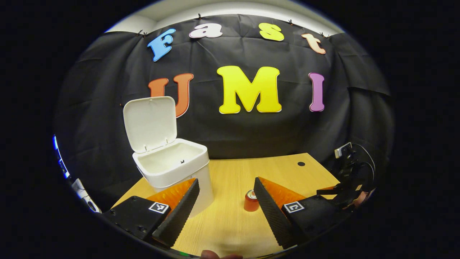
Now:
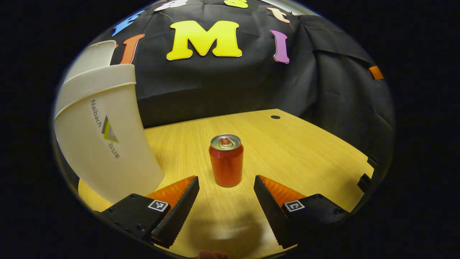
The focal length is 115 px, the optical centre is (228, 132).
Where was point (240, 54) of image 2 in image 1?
[280, 109]
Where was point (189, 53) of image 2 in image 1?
[237, 109]
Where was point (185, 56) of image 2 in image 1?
[234, 111]
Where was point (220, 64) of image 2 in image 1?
[263, 119]
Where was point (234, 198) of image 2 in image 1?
[253, 218]
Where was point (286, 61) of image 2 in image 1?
[321, 109]
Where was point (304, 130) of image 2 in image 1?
[317, 179]
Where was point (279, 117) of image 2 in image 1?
[304, 164]
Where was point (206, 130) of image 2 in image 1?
[246, 171]
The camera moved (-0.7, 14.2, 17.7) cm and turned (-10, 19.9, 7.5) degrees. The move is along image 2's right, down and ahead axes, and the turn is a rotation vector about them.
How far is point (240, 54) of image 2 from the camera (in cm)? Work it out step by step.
Match in image 1: (280, 109)
Lens distortion: too large to triangulate
Depth ≈ 42.3 cm
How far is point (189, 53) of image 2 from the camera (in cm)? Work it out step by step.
Match in image 1: (237, 109)
Lens distortion: too large to triangulate
Depth ≈ 35.5 cm
